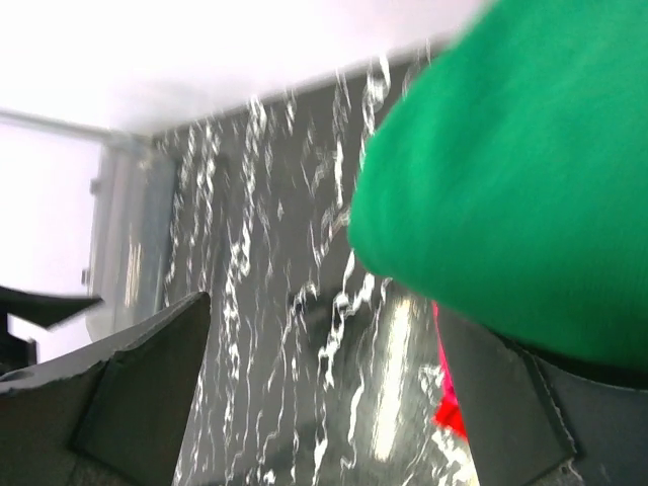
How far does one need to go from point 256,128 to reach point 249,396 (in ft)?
1.067

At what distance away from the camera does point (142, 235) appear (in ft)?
2.939

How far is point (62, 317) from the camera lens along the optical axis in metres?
0.481

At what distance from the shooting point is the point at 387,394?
0.977 ft

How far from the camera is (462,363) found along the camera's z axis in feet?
0.405

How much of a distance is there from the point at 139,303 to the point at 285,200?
61.8 centimetres

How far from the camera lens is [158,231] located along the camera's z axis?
0.796 m

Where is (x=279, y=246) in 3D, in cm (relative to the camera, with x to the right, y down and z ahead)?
(-5.2, -0.1, 43.2)

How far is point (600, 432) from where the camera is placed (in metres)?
0.061

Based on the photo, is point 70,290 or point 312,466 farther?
point 70,290

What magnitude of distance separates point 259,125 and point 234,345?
0.279 meters

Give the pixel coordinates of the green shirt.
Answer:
(527, 172)

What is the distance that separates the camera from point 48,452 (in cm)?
6.3

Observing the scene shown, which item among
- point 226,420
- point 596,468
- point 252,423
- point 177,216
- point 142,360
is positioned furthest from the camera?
point 177,216

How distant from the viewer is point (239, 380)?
19.21 inches

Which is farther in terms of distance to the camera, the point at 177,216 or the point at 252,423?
the point at 177,216

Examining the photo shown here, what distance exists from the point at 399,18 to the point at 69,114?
0.780 m

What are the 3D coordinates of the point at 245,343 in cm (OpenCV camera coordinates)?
(-10.0, 11.7, 48.0)
